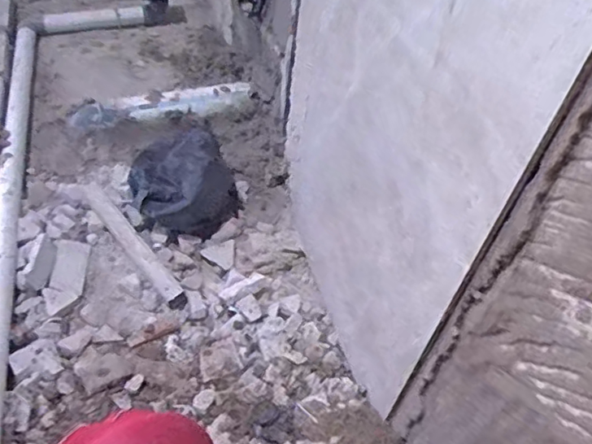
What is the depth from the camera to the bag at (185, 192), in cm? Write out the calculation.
Edges: (167, 137), (202, 241)
True span across the view ≈ 22.6 cm
Span in the image = sqrt((202 - 167)^2 + (241 - 137)^2) = 110 px
Focal length ≈ 560 px
Distance = focal length * true span / span in the image = 560 * 22.6 / 110 = 115.1 cm
